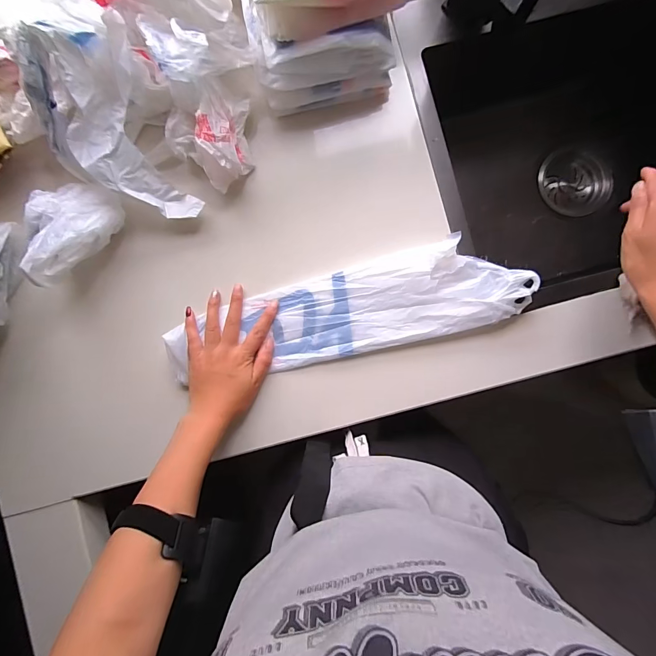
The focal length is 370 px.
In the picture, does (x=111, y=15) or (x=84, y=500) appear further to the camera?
(x=84, y=500)

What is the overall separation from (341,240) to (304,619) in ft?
1.598

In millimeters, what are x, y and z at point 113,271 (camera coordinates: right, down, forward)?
(-287, -77, 500)

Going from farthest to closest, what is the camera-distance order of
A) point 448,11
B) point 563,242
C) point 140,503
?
point 563,242 > point 448,11 > point 140,503

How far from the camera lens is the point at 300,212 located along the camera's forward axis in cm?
57.3

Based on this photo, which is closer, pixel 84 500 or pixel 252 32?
pixel 252 32

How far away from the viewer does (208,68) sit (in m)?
0.430

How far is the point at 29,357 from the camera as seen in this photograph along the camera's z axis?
52.9cm

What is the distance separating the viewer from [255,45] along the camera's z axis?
449 mm

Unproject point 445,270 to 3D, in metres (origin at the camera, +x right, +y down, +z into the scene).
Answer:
(0.154, -0.077, 0.478)

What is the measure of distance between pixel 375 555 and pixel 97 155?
0.502 m

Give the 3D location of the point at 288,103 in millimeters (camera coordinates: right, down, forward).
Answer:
(-51, -294, 478)

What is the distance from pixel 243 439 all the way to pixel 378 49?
1.703 ft

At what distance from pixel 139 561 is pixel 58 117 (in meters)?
0.475

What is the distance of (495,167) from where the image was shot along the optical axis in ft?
2.428

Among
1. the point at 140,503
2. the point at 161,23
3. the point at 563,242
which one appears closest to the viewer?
the point at 140,503

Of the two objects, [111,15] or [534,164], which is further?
[534,164]

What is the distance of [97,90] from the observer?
1.418 ft

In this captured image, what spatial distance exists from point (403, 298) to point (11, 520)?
580mm

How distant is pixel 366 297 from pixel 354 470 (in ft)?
0.678

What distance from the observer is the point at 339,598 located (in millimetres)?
219

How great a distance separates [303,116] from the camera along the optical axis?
1.651ft

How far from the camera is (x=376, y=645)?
182mm
